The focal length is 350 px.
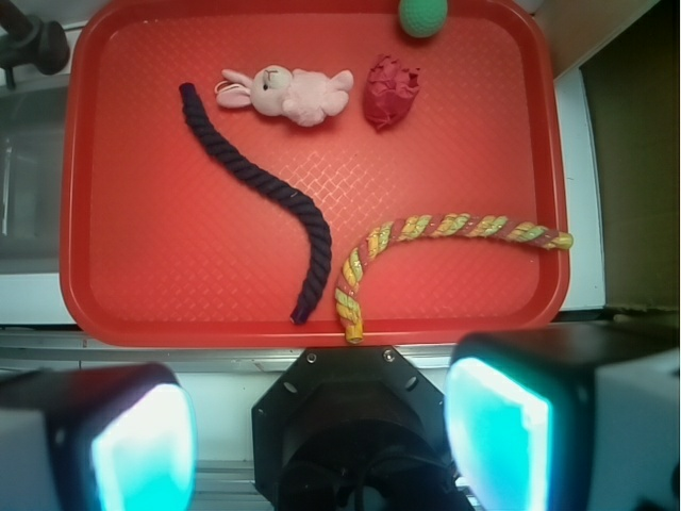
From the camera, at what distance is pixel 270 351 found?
0.280 metres

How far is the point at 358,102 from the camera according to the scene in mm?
291

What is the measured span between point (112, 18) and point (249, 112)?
0.510ft

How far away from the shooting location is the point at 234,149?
27.4cm

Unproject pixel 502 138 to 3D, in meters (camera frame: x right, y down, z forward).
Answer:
(0.153, -0.103, 0.291)

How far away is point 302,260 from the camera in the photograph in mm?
284

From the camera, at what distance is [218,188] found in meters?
0.286

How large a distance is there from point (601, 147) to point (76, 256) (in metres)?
0.459

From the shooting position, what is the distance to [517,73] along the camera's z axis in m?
0.295

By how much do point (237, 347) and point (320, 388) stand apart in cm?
7.1

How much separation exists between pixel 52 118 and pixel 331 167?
0.260m

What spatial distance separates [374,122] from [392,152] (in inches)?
1.15

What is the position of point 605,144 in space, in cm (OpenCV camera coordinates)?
(24.9, -10.2, 28.8)

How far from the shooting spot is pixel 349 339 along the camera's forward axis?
26.1 centimetres

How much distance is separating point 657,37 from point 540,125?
0.107m

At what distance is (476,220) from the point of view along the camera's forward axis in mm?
276

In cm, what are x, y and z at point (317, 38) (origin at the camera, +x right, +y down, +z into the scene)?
(-0.5, -19.1, 29.4)

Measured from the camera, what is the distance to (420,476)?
0.180 metres
